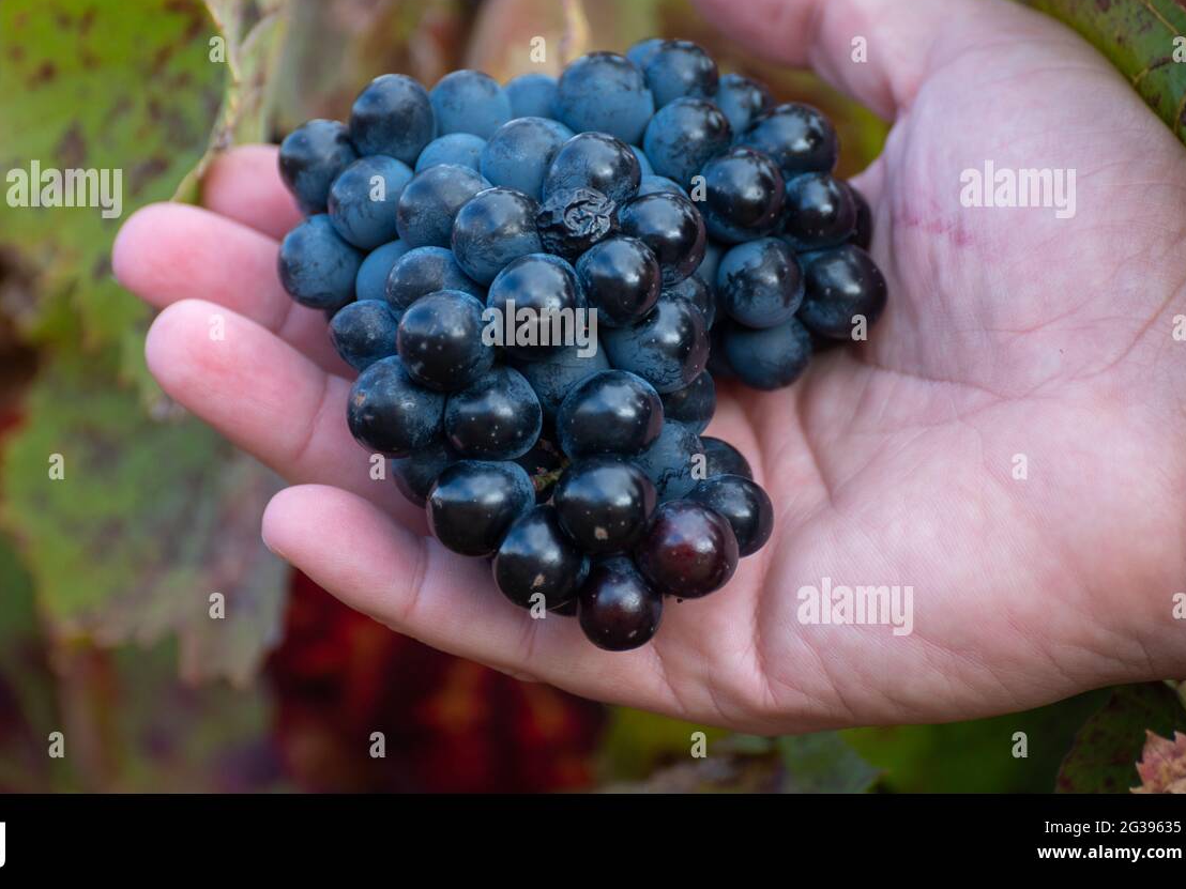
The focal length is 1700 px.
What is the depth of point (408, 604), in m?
0.269
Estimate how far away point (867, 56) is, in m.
0.320
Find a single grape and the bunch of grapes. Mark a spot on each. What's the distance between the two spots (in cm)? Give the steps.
Single grape: at (477, 504), depth ≈ 24.8 cm
Bunch of grapes: at (593, 269), depth ≈ 25.4 cm
Gap in the image plane ≈ 3.9 cm
Depth gap = 25.4 - 24.8 = 0.6 cm
Distance = √(gap in the image plane² + depth gap²) = √(3.9² + 0.6²) = 3.9 cm
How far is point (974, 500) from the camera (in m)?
0.270
